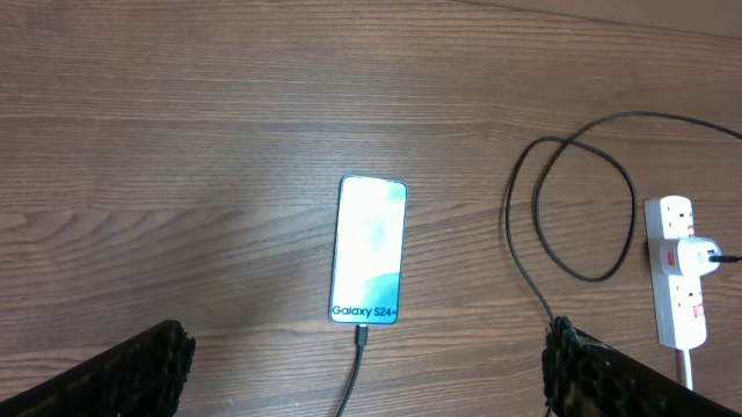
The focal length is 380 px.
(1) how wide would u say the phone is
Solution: 0.074 metres
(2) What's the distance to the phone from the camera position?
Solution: 0.412 metres
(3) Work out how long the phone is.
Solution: 0.157 metres
